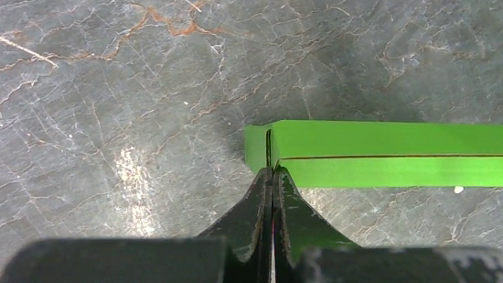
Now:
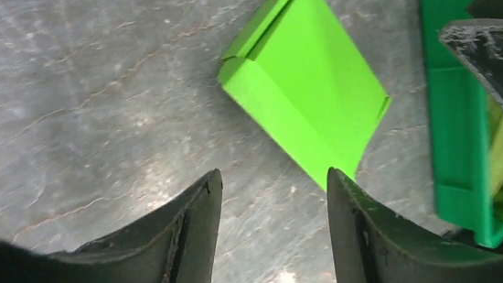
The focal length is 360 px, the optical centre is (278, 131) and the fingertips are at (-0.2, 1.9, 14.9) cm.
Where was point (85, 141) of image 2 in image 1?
[117, 220]
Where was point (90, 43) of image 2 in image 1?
[118, 135]
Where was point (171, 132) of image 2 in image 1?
[196, 207]
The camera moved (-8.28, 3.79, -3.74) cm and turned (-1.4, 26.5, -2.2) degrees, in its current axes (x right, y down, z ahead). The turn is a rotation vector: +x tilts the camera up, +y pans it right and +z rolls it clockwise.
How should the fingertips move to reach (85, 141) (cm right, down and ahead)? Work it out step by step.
Same point in image 1: (117, 220)
Lens distortion: small
Without the rotation = (117, 220) rotated by (1.4, -26.5, 2.2) degrees = (-163, 234)
Parallax in x = -163 - 85 = -248 px
Pixels from centre = -163 - 278 = -441 px
Depth = (focal length · move right - pixels from centre · move ahead) / parallax = (360 · (-8.28) - (-441) · (-3.74)) / (-248) = (-2980.8 - 1649.34) / (-248) = -4630.14 / (-248) = 18.7 cm
Right of the camera = (x - centre x) · depth / focal length = (85 - 278) · 18.7 / 360 = -10.0 cm
Down from the camera = (y - centre y) · depth / focal length = (141 - 131) · 18.7 / 360 = 0.5 cm
From the fingertips = (right, down, depth) - fingertips = (-10.0, 0.5, 18.7) - (-0.2, 1.9, 14.9) = (-9.8, -1.4, 3.8) cm
Between the fingers? no
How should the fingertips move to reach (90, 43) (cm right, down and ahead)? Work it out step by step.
Same point in image 1: (118, 135)
Lens distortion: small
Without the rotation = (118, 135) rotated by (1.4, -26.5, 2.2) degrees = (-158, 113)
Parallax in x = -158 - 90 = -248 px
Pixels from centre = -158 - 278 = -436 px
Depth = (focal length · move right - pixels from centre · move ahead) / parallax = (360 · (-8.28) - (-436) · (-3.74)) / (-248) = (-2980.8 - 1630.64) / (-248) = -4611.44 / (-248) = 18.6 cm
Right of the camera = (x - centre x) · depth / focal length = (90 - 278) · 18.6 / 360 = -9.7 cm
Down from the camera = (y - centre y) · depth / focal length = (43 - 131) · 18.6 / 360 = -4.5 cm
From the fingertips = (right, down, depth) - fingertips = (-9.7, -4.5, 18.6) - (-0.2, 1.9, 14.9) = (-9.5, -6.4, 3.7) cm
Between the fingers? no
